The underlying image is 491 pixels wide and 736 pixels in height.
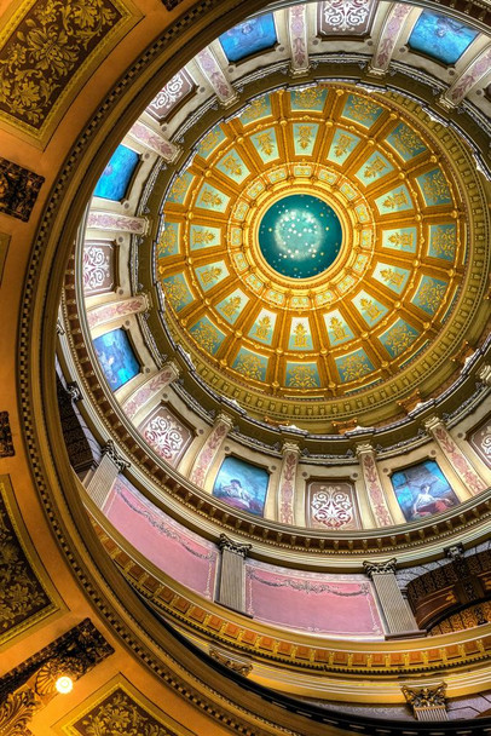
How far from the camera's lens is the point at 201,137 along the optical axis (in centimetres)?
1730

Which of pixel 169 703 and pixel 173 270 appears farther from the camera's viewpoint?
pixel 173 270

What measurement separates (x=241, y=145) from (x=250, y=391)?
10.1 meters

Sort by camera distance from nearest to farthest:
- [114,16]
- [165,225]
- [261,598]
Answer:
[114,16] < [261,598] < [165,225]

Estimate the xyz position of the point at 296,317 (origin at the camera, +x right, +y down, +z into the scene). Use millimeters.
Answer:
(2440, -2383, 26906)

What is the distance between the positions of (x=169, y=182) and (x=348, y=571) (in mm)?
12847

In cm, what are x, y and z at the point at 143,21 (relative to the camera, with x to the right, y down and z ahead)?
(-139, -470, 768)

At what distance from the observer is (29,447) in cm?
852

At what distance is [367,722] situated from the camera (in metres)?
8.24

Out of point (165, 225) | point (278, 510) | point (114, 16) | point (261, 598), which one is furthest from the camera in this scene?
point (165, 225)

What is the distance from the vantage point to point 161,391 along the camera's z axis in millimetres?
18938

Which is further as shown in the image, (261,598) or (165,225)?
(165,225)

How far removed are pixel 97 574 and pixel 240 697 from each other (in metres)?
2.70

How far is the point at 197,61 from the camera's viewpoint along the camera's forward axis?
1476 cm

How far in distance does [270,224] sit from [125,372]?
1186 centimetres

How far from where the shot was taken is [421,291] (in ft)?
79.8

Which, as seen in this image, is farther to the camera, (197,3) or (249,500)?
(249,500)

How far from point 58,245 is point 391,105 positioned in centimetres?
1582

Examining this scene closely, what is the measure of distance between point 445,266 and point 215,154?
10.4m

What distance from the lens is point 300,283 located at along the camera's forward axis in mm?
26875

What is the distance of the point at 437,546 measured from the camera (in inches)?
600

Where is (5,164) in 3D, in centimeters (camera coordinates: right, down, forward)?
(-331, -281, 782)

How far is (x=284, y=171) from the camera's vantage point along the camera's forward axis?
82.6ft
